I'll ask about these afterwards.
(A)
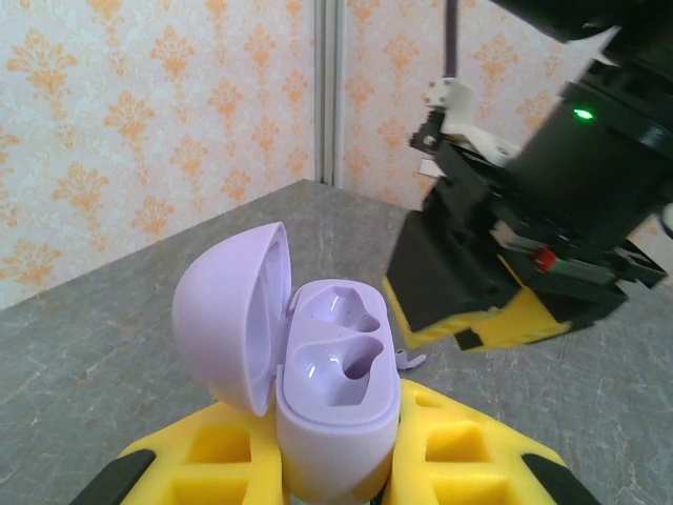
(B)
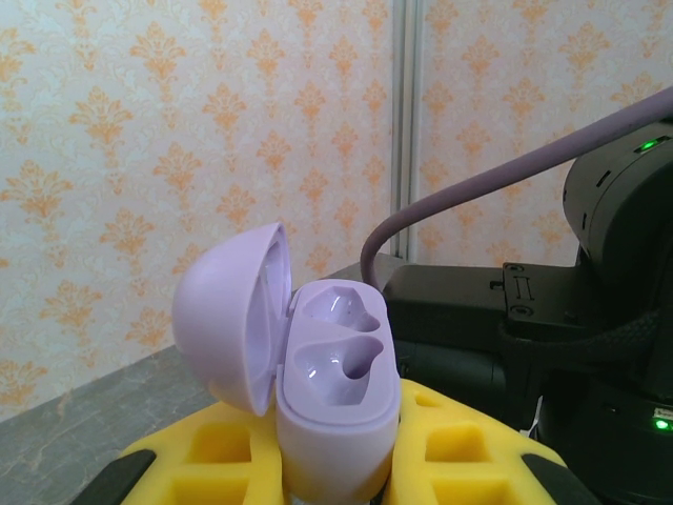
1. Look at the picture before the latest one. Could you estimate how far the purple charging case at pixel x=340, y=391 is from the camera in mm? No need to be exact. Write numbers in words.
Seventy-one millimetres
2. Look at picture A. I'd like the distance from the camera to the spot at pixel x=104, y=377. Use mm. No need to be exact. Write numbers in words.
Three hundred forty-five millimetres
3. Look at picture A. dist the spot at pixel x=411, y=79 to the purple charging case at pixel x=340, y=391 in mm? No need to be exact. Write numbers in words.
Six hundred thirty-six millimetres
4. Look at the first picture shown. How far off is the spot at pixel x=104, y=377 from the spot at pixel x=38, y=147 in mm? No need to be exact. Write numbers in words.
Two hundred thirty-seven millimetres
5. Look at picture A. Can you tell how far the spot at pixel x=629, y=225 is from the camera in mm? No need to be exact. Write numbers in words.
One hundred fifty-three millimetres
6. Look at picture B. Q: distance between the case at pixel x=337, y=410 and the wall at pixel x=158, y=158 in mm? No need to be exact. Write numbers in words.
Four hundred seventy-two millimetres
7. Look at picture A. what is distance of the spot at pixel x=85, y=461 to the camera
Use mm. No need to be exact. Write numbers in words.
Two hundred eighty-one millimetres
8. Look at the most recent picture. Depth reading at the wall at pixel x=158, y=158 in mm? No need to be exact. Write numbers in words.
Four hundred sixty-eight millimetres
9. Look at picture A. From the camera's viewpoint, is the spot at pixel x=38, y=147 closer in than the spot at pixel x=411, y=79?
Yep
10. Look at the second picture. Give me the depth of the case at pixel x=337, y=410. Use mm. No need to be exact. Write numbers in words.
Sixty millimetres
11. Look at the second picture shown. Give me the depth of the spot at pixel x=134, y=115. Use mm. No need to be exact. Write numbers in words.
Four hundred thirty-eight millimetres
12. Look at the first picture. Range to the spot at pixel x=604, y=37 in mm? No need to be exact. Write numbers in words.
Four hundred seventy millimetres
